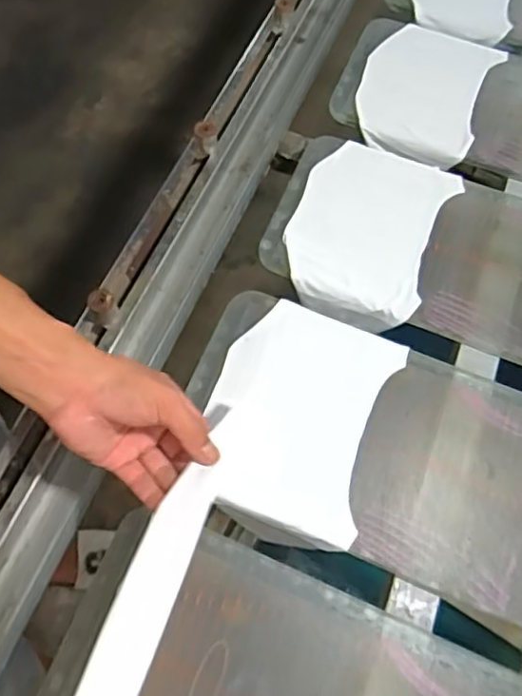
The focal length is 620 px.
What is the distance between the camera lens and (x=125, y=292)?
62.7 centimetres

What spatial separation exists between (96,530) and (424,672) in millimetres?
831

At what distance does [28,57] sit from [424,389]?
1.609 meters

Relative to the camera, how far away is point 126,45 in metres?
1.740

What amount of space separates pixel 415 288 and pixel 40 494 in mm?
408

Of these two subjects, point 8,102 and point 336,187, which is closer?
point 336,187

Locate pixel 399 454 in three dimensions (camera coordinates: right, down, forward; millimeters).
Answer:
(125, 93, 587)

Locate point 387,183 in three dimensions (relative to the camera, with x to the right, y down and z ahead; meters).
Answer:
(0.144, -0.191, 0.694)

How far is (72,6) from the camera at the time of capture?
1744 millimetres

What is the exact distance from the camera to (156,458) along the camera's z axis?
48.9 cm

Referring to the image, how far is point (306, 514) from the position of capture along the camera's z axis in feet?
1.837

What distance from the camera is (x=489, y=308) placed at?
63.9 cm

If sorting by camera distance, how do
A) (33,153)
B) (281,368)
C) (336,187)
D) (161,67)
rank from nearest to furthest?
(281,368), (336,187), (33,153), (161,67)

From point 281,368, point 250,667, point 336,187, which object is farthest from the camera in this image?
point 336,187

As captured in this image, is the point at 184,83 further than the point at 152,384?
Yes

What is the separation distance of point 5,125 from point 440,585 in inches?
60.62

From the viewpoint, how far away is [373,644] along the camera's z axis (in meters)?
0.526

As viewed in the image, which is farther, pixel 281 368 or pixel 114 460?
pixel 281 368

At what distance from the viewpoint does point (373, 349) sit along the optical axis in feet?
2.034

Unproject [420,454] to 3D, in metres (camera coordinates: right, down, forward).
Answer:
(0.144, 0.093, 0.587)

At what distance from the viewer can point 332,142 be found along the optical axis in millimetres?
717

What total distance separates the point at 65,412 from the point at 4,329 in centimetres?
7.0
